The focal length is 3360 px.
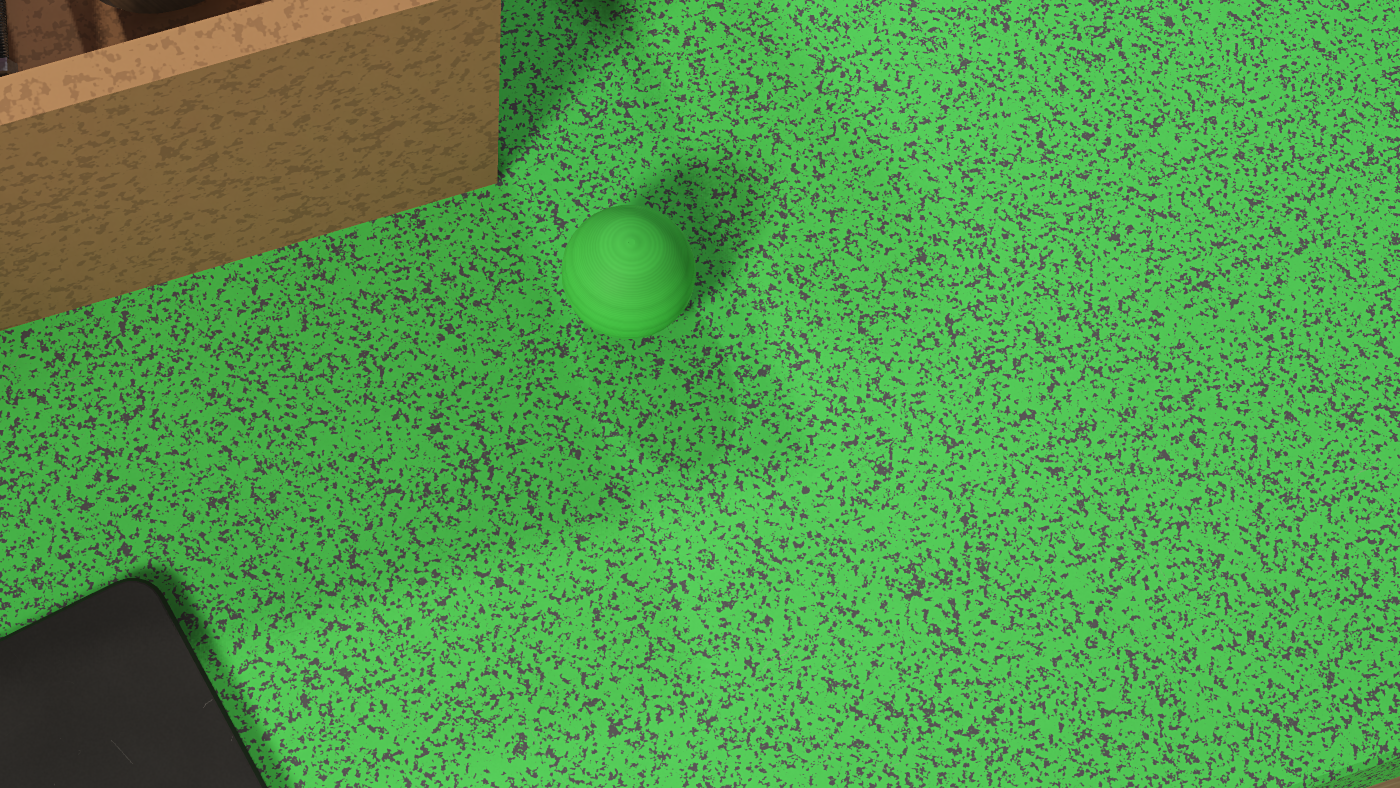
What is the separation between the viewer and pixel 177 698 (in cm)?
94.6

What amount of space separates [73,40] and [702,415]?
228 mm

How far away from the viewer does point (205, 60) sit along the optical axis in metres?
0.902

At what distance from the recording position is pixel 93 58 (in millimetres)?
900

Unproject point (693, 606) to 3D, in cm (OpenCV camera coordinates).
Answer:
(-0.2, 6.2, 97.6)

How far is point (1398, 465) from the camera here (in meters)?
1.009

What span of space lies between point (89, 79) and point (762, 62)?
0.783 ft

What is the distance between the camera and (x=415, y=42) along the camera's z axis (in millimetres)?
930

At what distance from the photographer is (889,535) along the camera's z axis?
0.989m

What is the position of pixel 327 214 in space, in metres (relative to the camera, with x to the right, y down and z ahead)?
(-0.111, -0.054, 1.005)

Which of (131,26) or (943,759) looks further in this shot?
(131,26)

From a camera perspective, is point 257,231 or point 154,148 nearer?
point 154,148

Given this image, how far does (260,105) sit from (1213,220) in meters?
0.301

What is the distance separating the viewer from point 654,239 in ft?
3.214

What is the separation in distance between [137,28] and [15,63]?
3.9 cm

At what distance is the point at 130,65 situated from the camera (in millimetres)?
900

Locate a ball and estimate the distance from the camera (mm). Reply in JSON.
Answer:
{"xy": [628, 271], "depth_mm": 976}
